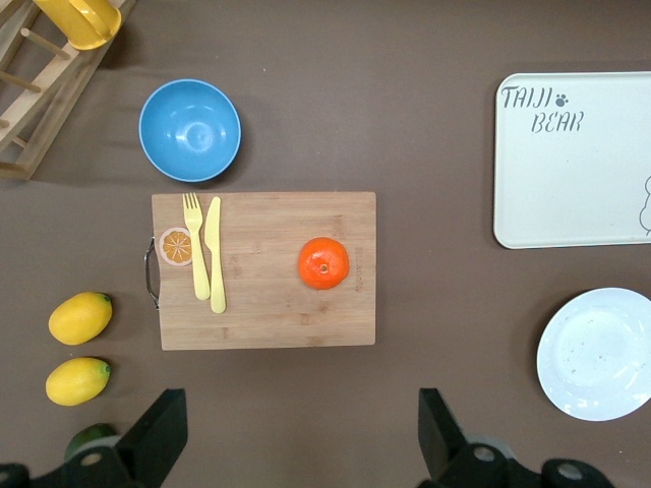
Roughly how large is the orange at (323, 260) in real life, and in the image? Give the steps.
Actual span ≈ 7.2 cm
Edge pixels: (323, 237), (323, 289)
Apparent span = 289 - 237 = 52 px
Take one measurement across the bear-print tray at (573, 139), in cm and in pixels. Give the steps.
Actual span ≈ 26.4 cm
Edge pixels: (572, 73), (572, 245)
Apparent span = 245 - 73 = 172 px
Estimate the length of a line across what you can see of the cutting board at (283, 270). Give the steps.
Actual span ≈ 32.3 cm
Edge pixels: (159, 270), (374, 270)
Apparent span = 374 - 159 = 215 px
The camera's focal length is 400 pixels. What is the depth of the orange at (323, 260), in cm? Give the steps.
Distance = focal length * actual span / apparent span = 400 * 7.2 / 52 = 55.4 cm
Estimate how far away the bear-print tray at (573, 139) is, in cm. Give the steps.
Distance = focal length * actual span / apparent span = 400 * 26.4 / 172 = 61.4 cm
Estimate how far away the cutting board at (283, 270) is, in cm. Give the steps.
Distance = focal length * actual span / apparent span = 400 * 32.3 / 215 = 60.1 cm
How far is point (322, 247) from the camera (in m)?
0.545
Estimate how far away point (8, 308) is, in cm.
59.1
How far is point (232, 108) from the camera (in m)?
0.525
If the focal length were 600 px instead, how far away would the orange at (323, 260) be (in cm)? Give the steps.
Distance = focal length * actual span / apparent span = 600 * 7.2 / 52 = 83.1 cm
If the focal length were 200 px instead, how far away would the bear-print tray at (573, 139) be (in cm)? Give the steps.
Distance = focal length * actual span / apparent span = 200 * 26.4 / 172 = 30.7 cm
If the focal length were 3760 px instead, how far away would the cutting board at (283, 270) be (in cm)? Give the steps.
Distance = focal length * actual span / apparent span = 3760 * 32.3 / 215 = 564.9 cm
